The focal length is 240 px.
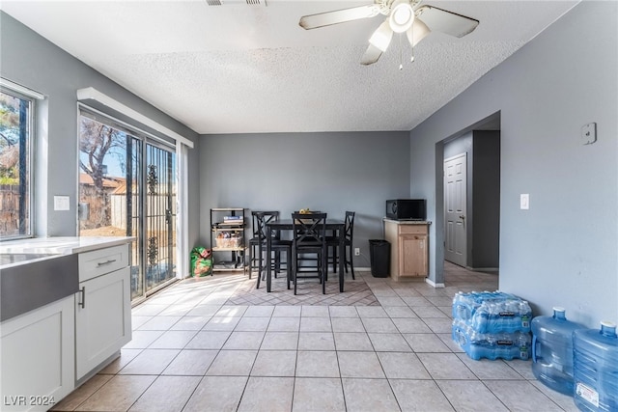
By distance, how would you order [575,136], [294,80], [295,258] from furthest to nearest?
[295,258], [294,80], [575,136]

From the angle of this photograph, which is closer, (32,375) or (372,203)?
(32,375)

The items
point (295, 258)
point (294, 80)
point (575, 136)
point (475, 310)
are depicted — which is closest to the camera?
point (575, 136)

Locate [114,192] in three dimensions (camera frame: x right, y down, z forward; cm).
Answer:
(-206, -14, 256)

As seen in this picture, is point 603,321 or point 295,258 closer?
point 603,321

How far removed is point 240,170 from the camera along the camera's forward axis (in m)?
4.18

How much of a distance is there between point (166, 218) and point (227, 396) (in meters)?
2.69

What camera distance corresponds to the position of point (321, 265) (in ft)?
10.7

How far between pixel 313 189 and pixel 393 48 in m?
2.53

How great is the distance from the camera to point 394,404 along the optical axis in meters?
1.37

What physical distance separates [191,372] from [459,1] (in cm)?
287

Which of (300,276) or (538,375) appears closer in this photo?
(538,375)

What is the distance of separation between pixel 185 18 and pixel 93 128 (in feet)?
4.98

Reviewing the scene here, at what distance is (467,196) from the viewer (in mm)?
4105

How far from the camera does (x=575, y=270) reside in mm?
1489

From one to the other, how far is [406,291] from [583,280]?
6.14 ft

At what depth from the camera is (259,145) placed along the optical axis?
13.6ft

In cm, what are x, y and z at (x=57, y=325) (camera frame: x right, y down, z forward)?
(-136, 65, 131)

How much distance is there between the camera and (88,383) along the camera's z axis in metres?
1.55

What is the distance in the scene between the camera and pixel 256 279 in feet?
12.2

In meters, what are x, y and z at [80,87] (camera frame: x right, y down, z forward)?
(-1.90, -0.99, 2.01)

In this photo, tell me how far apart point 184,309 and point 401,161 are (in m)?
3.79

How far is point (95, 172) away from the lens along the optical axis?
231 centimetres
